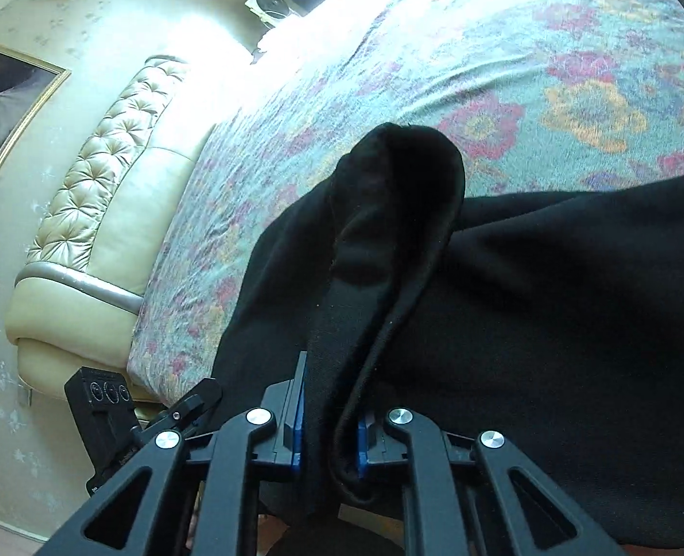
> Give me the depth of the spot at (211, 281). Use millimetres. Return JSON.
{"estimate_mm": 479}
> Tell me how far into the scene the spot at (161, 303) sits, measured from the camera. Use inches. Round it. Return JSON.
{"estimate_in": 29}
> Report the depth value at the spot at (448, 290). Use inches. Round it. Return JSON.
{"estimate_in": 6}
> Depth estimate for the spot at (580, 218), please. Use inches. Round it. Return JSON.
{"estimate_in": 4}
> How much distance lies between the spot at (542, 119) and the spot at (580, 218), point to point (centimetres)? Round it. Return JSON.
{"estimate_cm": 13}
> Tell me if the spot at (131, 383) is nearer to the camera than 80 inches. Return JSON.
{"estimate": true}
